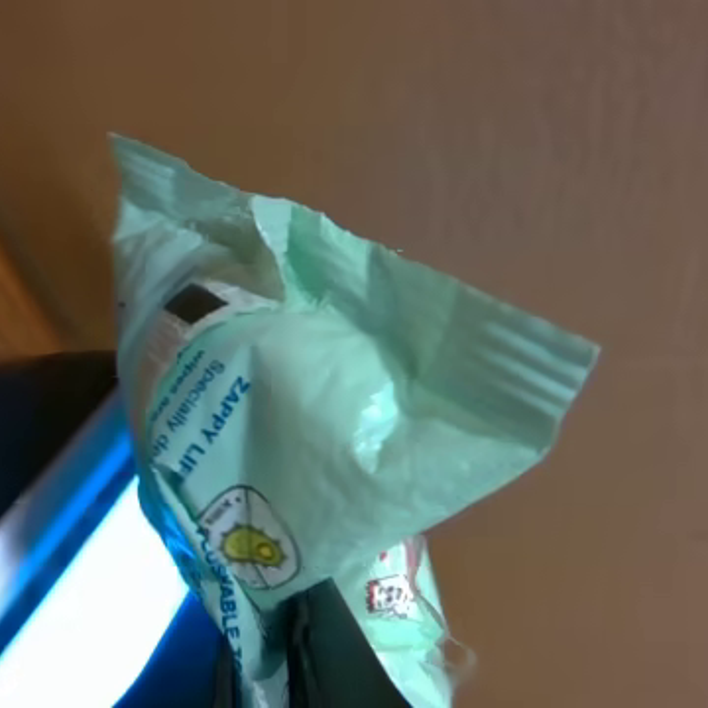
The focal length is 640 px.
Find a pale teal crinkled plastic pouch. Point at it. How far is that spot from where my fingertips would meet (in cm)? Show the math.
Where the fingertips would meet: pixel (264, 586), depth: about 9.5 cm
Pale teal crinkled plastic pouch: pixel (347, 392), depth: about 7.7 cm
Ahead = object depth - fingertip depth = 7.7 - 9.5 = -1.8 cm
Right of the fingertips: about 1.0 cm
Down from the fingertips: about -3.0 cm
Straight-line distance = sqrt(ahead^2 + right^2 + down^2) = sqrt((-1.8)^2 + 1.0^2 + (-3.0)^2) = 3.6 cm
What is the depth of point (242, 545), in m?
0.075
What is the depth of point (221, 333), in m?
0.081
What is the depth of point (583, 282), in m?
0.171
